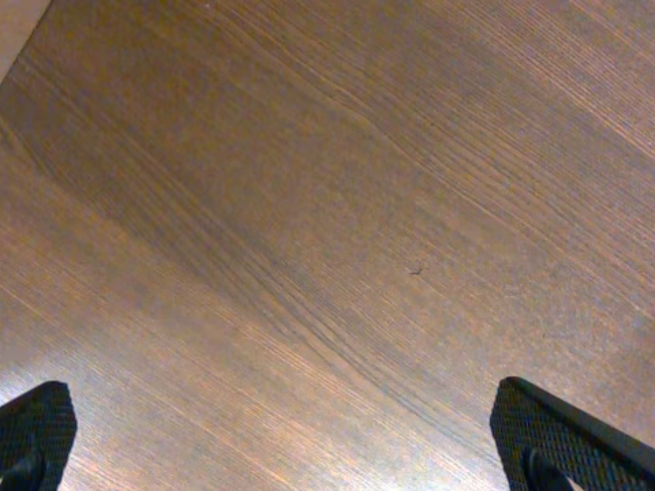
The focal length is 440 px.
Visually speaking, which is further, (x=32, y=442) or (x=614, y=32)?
(x=614, y=32)

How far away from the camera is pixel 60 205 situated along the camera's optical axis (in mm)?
334

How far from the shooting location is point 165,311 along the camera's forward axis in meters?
0.342

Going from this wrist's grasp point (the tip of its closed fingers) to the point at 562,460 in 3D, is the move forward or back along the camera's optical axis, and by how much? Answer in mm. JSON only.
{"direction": "back", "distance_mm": 17}

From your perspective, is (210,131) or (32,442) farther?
(210,131)

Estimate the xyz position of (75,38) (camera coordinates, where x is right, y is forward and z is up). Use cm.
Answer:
(-19.8, 33.0, 16.3)

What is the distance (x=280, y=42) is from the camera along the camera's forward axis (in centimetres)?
34.0

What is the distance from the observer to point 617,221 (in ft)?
1.188

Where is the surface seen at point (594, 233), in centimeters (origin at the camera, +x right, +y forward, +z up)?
(20.6, 36.1, 0.9)

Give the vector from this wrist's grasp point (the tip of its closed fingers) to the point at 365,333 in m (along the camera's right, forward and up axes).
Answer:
(0.038, 0.259, -0.035)

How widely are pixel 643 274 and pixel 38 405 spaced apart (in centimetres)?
41.4

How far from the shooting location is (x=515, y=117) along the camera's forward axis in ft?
1.161

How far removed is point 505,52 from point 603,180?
125mm

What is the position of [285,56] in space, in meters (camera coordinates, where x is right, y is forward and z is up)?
(-0.033, 0.341, 0.146)

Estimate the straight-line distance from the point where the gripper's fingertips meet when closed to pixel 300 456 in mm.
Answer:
293

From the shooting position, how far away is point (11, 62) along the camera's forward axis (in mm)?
327

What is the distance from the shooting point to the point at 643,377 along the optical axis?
369 millimetres

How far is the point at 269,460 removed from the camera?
0.352m

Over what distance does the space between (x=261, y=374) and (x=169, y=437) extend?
9.1cm

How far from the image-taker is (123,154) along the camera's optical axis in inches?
13.21

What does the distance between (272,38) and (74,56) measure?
157mm

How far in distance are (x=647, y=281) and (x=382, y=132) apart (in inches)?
9.33

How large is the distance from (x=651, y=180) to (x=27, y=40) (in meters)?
0.499

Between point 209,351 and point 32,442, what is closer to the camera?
point 32,442

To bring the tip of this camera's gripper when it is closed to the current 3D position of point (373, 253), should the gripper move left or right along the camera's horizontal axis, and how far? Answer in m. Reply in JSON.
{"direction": "right", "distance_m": 0.044}
